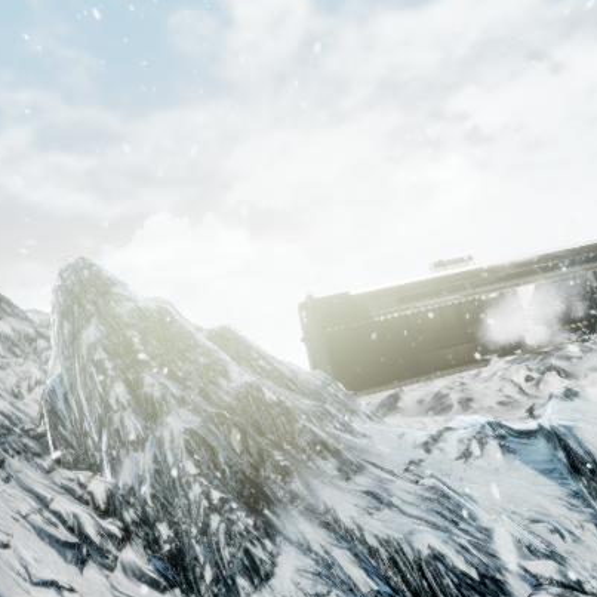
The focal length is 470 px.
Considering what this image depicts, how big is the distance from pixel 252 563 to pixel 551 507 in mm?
3500

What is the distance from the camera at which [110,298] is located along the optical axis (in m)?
7.64

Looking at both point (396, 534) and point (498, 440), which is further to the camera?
point (498, 440)

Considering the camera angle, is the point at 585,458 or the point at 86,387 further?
the point at 86,387

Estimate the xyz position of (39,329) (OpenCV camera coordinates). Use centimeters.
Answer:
(-517, 58, 957)

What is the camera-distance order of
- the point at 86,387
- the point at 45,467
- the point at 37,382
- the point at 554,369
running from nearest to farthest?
the point at 45,467 → the point at 86,387 → the point at 37,382 → the point at 554,369

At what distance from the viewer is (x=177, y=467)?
5400 mm

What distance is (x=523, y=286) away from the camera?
21051 mm

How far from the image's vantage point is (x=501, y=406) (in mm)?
13859

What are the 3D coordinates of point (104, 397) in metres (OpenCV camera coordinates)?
(-2.60, 1.30, 6.53)

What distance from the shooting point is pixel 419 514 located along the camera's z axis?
515 centimetres

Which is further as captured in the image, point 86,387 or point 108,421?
point 86,387

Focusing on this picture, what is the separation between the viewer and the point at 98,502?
5367mm

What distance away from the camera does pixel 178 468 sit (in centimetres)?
539

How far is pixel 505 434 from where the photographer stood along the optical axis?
23.3 feet

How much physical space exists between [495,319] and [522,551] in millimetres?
17749

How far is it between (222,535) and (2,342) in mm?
5870

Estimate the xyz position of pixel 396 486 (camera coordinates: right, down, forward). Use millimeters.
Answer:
(1090, 2068, 5563)

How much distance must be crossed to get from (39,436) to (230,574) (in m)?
3.91

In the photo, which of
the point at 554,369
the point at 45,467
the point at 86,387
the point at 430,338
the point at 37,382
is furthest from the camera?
the point at 430,338

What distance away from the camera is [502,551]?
16.3 ft

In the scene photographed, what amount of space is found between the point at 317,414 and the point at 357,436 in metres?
0.69

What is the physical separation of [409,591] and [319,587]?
79 centimetres
